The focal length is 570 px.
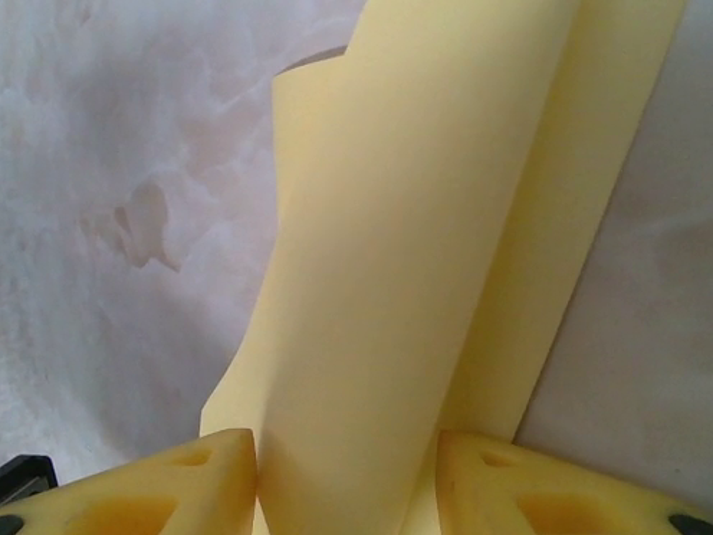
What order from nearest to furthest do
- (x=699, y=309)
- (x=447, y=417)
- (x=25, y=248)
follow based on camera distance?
(x=699, y=309) < (x=447, y=417) < (x=25, y=248)

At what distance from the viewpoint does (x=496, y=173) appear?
76mm

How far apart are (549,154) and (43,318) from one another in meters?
0.269

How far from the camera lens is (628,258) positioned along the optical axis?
0.073 meters

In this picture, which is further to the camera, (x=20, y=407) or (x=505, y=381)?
(x=20, y=407)

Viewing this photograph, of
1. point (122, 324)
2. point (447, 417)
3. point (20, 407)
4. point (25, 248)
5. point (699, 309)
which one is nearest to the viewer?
point (699, 309)

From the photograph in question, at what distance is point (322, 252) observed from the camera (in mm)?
93

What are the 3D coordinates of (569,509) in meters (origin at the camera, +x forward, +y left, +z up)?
(0.073, -0.027, -0.031)

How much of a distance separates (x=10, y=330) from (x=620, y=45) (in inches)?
14.13

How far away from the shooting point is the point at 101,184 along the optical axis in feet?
0.642

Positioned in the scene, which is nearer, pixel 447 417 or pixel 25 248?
pixel 447 417

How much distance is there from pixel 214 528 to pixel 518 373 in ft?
0.154

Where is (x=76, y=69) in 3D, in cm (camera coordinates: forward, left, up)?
(19.7, 10.0, 7.1)

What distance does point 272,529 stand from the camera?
9.9 cm

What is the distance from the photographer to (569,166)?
0.245 ft

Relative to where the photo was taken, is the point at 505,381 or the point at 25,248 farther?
the point at 25,248

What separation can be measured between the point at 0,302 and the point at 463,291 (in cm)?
34.9

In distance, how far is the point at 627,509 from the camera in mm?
67

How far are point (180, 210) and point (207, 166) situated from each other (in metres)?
0.021

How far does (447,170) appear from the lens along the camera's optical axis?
78mm

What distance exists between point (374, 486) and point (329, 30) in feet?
0.265

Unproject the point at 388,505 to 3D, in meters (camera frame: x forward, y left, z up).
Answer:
(0.093, -0.005, -0.038)

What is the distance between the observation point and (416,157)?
0.080 metres
